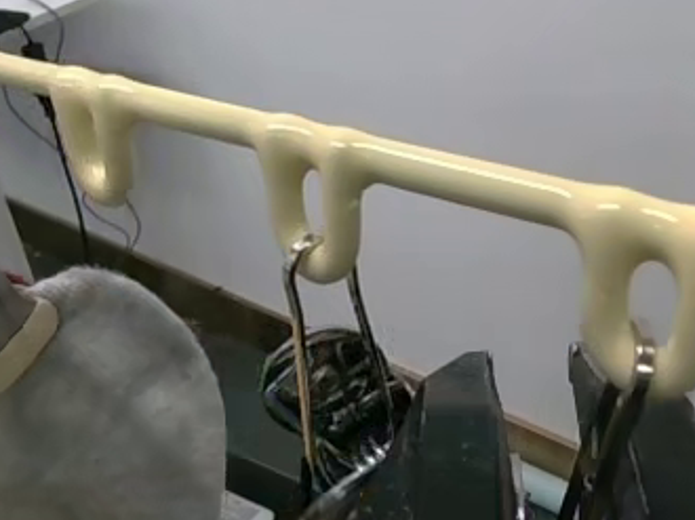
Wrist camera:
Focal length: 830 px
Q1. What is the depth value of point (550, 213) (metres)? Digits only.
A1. 0.08

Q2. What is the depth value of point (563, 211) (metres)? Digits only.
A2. 0.08

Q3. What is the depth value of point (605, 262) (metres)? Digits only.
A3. 0.07

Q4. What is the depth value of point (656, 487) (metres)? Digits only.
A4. 0.07

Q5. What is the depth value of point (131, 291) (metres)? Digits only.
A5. 0.18

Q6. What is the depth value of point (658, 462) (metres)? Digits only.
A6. 0.07

